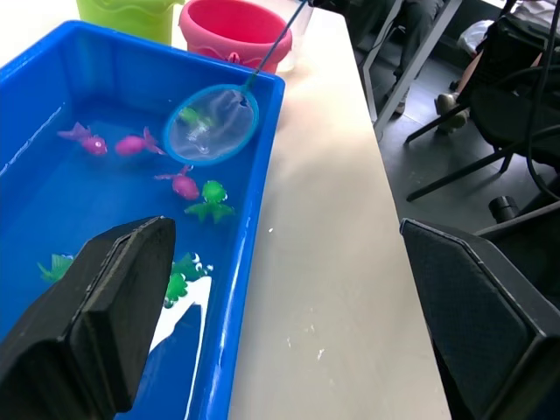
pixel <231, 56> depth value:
10.9 inches
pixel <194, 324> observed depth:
7.9 inches
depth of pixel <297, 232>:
10.8 inches
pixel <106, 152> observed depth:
10.6 inches
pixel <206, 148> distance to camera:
9.9 inches
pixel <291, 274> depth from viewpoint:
9.7 inches
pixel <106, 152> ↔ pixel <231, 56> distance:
5.0 inches
